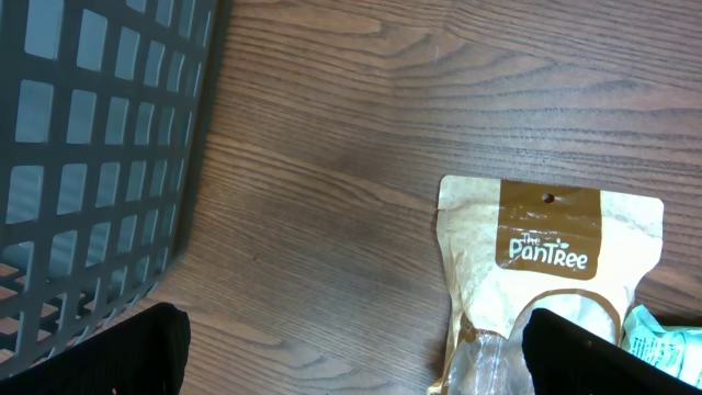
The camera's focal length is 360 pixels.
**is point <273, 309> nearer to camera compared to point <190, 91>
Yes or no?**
No

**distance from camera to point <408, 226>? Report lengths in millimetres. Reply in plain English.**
Roughly 290 millimetres.

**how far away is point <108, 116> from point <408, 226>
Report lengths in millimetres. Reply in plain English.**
Estimated: 213 millimetres.

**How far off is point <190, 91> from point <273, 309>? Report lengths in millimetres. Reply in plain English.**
195 millimetres

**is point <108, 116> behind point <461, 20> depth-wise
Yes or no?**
No

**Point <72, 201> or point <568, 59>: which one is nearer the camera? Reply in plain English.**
Closer: point <72, 201>

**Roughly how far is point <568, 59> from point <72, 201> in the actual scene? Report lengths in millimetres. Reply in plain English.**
Best guess: 323 millimetres.

